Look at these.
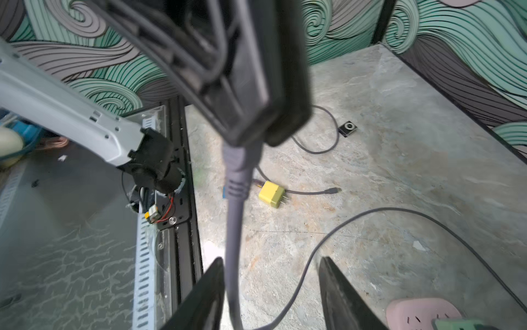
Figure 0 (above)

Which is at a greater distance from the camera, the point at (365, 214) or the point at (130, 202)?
point at (130, 202)
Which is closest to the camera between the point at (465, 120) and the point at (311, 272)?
point at (311, 272)
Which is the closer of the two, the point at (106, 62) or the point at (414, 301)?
point at (414, 301)
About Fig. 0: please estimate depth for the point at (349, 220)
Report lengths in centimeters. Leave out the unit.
37.8
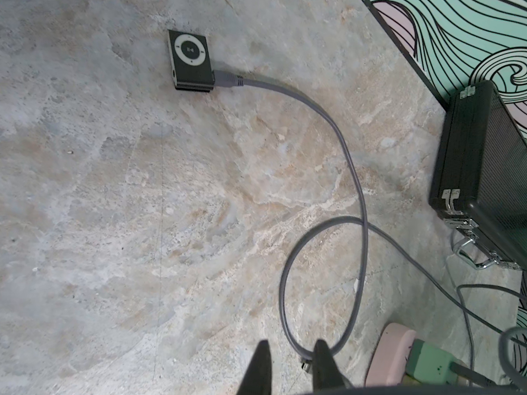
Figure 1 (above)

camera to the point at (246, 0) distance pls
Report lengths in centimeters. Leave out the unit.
24.8
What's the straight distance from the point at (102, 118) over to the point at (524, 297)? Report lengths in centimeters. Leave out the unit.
89.5
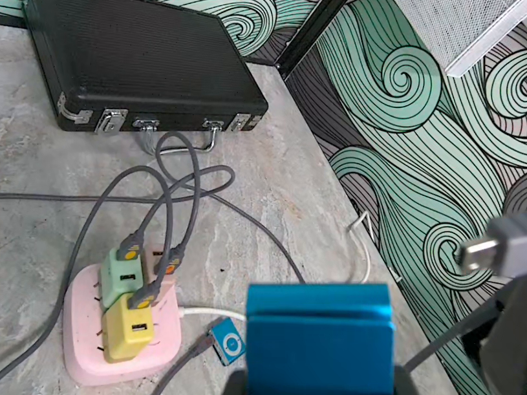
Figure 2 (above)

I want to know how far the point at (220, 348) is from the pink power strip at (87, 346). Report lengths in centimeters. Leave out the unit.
13.8
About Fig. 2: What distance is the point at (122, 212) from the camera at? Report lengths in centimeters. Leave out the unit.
53.1
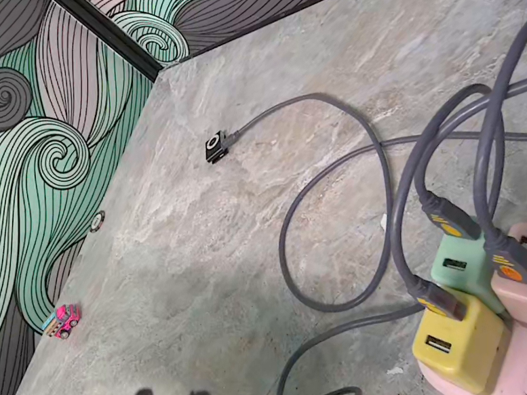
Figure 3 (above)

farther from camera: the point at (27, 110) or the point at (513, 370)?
point at (27, 110)
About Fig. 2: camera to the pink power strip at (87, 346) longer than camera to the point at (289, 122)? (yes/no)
No
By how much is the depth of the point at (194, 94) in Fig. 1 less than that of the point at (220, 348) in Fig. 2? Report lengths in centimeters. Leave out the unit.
27.4
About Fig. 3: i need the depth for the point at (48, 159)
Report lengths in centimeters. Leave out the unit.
76.4
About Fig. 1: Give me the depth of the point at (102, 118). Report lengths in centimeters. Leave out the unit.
19.6
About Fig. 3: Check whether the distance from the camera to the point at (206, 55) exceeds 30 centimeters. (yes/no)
Yes
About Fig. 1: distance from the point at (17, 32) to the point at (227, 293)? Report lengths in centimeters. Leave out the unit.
21.6
